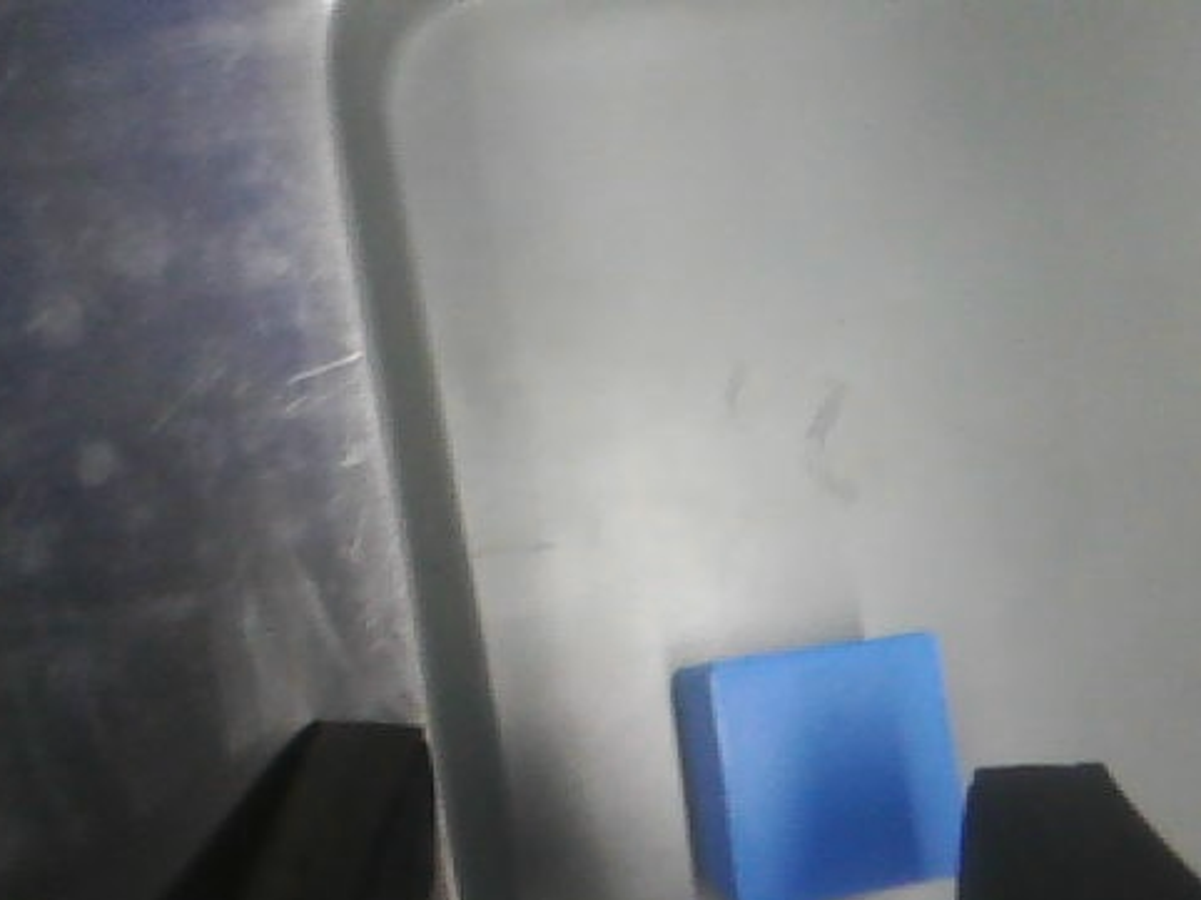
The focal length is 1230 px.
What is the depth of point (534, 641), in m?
0.208
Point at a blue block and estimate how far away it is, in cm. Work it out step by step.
Pixel: (816, 749)
Opposite edges: (803, 648), (839, 895)
Size in the image = √((839 − 803)² + (895 − 648)²) = 250 px
Real size ≈ 3.5 cm
Depth = focal length × real size / size in the image = 1230 × 3.5 / 250 = 17.2 cm
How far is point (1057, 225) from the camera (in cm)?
23.7
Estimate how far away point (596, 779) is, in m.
0.207
